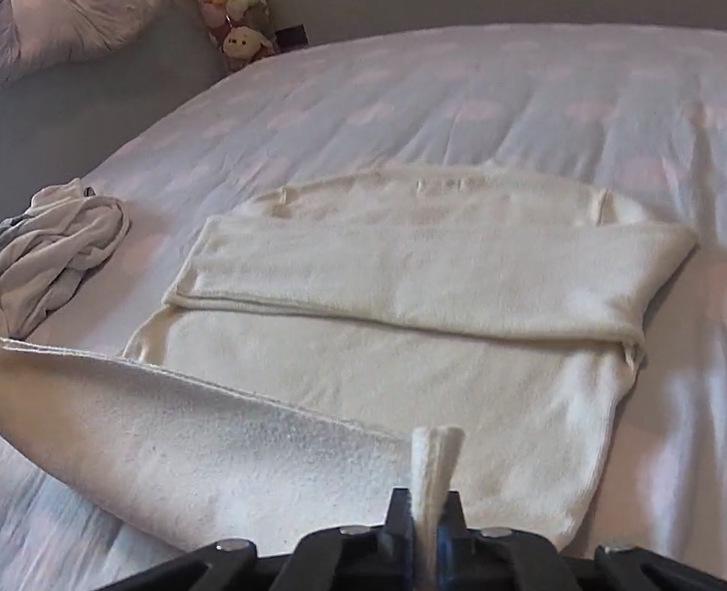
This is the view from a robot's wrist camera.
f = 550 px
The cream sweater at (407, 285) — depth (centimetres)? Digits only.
43.2
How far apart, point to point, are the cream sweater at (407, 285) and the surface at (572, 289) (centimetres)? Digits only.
12.7
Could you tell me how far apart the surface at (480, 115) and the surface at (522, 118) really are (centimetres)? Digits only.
5.8
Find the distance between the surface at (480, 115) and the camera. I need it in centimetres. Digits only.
66.9
